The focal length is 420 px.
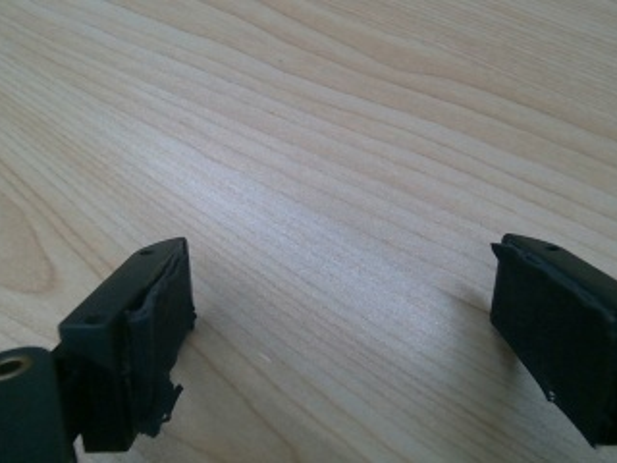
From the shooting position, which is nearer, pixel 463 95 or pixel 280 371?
pixel 280 371

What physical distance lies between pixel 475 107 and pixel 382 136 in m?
0.035

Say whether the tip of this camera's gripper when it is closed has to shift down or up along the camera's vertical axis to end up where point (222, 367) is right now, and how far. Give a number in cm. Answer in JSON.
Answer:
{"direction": "down", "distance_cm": 2.5}

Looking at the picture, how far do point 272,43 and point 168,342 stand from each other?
4.83 inches

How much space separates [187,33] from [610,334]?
0.162 metres

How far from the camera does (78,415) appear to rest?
62mm

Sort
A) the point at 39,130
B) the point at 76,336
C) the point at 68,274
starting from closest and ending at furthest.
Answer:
the point at 76,336 < the point at 68,274 < the point at 39,130

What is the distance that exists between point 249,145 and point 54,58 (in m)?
0.086

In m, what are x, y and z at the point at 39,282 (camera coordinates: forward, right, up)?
(0.113, -0.073, -0.014)

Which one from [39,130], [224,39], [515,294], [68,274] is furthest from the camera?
[224,39]

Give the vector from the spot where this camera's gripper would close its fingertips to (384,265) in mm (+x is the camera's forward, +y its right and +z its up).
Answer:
(3, 12, -1)

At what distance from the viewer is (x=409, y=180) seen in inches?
5.03

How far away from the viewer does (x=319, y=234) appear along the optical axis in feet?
0.393

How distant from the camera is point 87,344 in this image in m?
0.061

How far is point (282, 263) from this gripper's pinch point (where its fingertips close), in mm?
16

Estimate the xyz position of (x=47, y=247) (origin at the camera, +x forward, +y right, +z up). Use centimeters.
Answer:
(11.7, -7.4, -0.5)

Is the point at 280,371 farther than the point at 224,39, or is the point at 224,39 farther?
the point at 224,39

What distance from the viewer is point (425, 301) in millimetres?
111

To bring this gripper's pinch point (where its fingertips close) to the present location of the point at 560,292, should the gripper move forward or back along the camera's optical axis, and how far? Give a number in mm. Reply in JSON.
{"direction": "back", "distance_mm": 41}

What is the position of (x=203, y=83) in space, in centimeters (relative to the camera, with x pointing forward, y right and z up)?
(14.7, -3.7, 5.2)

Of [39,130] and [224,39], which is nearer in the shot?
[39,130]

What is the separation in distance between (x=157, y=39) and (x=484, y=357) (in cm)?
15.6

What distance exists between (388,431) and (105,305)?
0.069m

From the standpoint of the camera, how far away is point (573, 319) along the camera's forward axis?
6.9cm

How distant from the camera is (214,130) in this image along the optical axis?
0.448 ft

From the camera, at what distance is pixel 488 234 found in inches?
4.72

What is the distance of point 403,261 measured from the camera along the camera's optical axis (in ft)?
0.381
